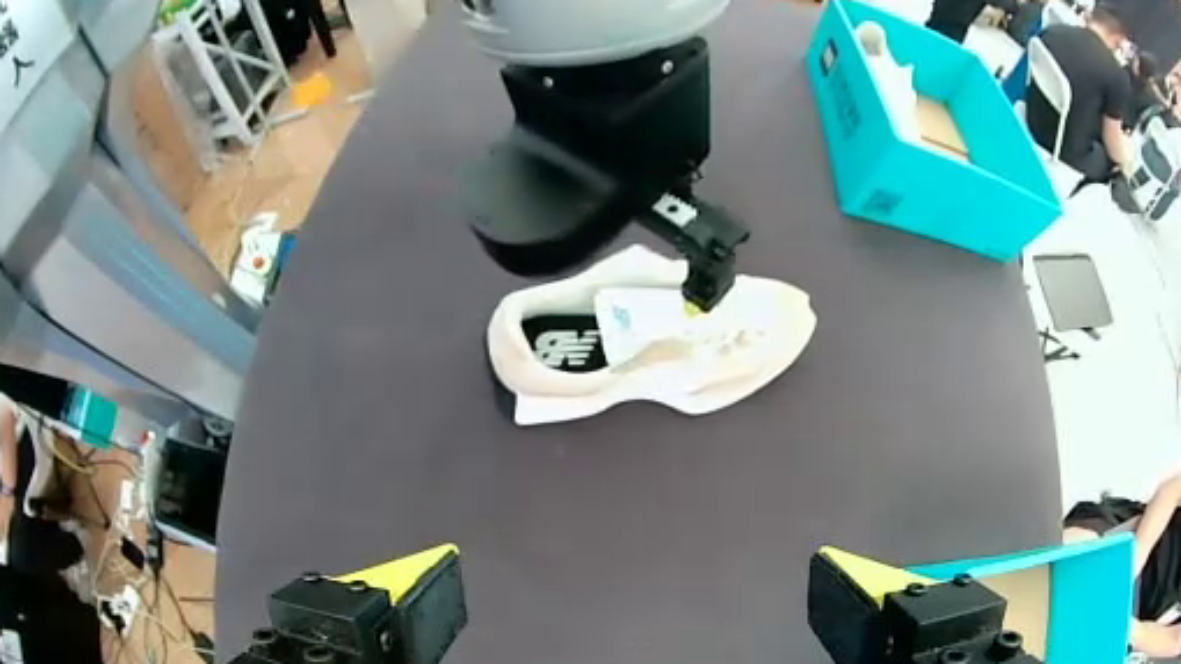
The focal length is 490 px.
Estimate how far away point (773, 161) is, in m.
0.554
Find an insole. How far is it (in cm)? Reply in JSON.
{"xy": [562, 340], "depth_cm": 39.9}
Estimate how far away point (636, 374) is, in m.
0.379
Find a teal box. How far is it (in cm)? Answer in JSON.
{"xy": [989, 203], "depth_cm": 45.7}
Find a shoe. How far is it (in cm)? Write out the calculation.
Position in the image: (669, 358)
Opposite edges: (647, 248), (655, 399)
Size in the image = √((655 - 647)² + (399 - 248)²) = 151 px
Physical size ≈ 12.0 cm
Distance from the camera = focal length · physical size / size in the image = 490 · 12.0 / 151 = 38.9 cm
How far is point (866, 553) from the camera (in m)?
0.409
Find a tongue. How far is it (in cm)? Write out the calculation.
Position in the image: (639, 316)
Opposite edges: (599, 326), (685, 326)
Size in the image = 685 - 599 = 86 px
Physical size ≈ 6.5 cm
Distance from the camera = focal length · physical size / size in the image = 490 · 6.5 / 86 = 37.0 cm
